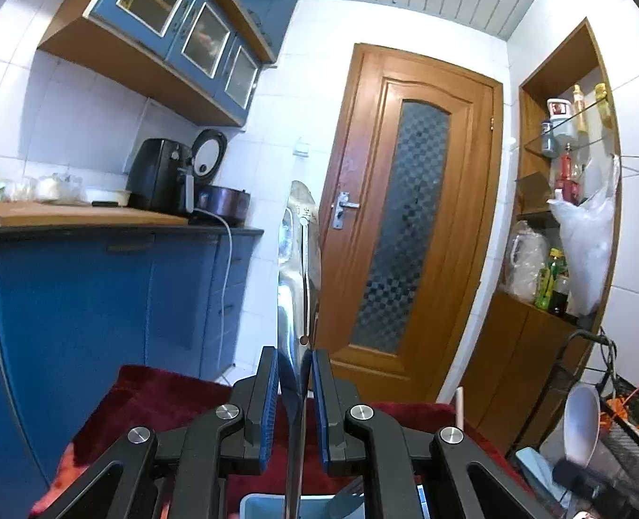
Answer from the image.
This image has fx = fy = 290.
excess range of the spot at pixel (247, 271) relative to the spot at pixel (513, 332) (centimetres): 53.0
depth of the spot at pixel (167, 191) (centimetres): 92.6
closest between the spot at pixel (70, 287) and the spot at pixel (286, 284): spot at pixel (286, 284)
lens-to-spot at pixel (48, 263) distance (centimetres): 35.7
